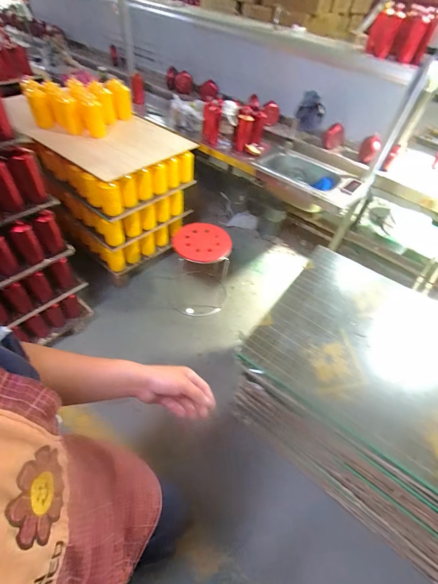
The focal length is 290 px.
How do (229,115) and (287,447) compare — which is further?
(229,115)

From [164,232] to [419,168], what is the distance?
1.673 meters

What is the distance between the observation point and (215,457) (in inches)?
50.09

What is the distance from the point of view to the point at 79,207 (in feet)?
5.075

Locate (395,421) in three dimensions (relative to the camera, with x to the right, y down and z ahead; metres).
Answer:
(0.456, 0.335, 0.742)

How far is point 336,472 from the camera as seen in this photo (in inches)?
36.81

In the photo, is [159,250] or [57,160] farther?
[159,250]

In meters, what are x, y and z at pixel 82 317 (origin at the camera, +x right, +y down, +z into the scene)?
(-0.713, 0.134, 1.501)

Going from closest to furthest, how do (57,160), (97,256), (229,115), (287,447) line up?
(287,447)
(57,160)
(229,115)
(97,256)

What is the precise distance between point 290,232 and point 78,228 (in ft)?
5.096

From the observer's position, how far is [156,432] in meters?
1.354

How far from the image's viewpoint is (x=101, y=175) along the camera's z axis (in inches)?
52.05

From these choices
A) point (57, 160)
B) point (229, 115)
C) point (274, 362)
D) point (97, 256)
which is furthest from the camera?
point (97, 256)

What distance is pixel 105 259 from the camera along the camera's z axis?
67.24 inches

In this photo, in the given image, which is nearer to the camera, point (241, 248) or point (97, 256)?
point (97, 256)

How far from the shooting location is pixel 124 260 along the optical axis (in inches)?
66.90

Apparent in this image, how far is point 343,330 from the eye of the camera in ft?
3.011

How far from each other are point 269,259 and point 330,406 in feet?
4.909

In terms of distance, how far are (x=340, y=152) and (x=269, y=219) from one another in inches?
25.43

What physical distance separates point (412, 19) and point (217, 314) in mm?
1820

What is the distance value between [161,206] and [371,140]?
1312 millimetres

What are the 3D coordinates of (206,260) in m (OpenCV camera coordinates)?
(-0.066, -0.160, 1.450)

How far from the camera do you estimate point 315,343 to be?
0.880m
